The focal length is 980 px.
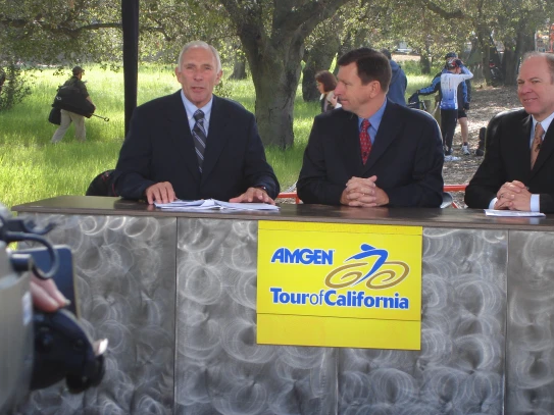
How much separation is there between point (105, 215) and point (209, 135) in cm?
104

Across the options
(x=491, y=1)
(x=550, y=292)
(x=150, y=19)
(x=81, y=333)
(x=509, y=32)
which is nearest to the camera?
(x=81, y=333)

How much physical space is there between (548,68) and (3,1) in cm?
1139

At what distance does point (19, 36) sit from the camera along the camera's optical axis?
59.3ft

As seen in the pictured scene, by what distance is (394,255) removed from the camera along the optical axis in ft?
15.5

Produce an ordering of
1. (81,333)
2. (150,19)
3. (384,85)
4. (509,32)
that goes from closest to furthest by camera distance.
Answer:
(81,333) → (384,85) → (150,19) → (509,32)

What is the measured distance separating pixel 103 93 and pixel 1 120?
369 inches

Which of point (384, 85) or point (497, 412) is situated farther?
point (384, 85)

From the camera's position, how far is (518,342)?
4.69 m

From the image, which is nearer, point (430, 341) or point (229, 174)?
point (430, 341)

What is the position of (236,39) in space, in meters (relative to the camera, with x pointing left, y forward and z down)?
(0.94, 22.58, -3.89)

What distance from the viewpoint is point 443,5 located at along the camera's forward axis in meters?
24.8

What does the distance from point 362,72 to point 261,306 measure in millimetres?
1576

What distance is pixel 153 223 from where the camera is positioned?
16.2 feet

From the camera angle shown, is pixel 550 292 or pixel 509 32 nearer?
pixel 550 292

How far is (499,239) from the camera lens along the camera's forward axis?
4681 mm

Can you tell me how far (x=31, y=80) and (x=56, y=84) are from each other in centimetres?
544

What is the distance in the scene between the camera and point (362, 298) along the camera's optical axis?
4.75 m

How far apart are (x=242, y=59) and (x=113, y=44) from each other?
4.07 meters

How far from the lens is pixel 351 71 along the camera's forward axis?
5611 millimetres

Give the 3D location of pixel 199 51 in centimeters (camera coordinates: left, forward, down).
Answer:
(45, 569, -91)

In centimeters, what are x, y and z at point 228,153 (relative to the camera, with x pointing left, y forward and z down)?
(29, 584, -32)

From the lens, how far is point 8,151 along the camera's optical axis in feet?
63.8
